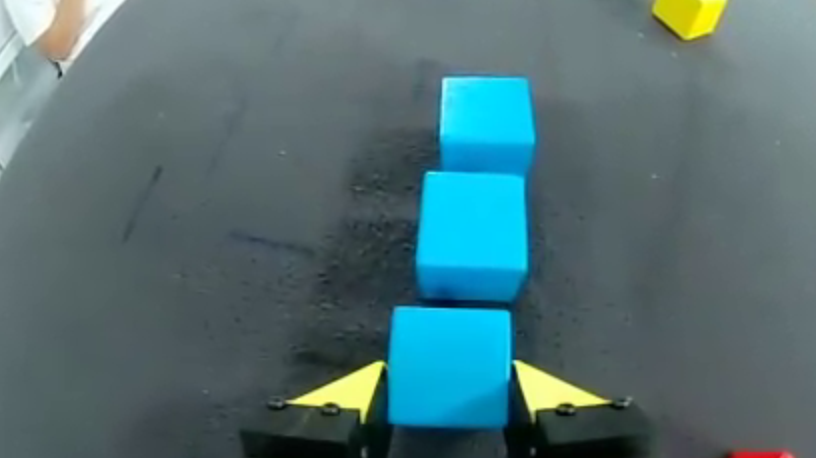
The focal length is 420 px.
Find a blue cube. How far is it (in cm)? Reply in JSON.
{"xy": [449, 351], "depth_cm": 9.8}
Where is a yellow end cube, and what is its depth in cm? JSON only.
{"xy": [693, 1], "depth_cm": 18.3}
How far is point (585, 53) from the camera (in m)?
0.195
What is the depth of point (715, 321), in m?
0.128
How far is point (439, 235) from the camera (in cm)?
11.5
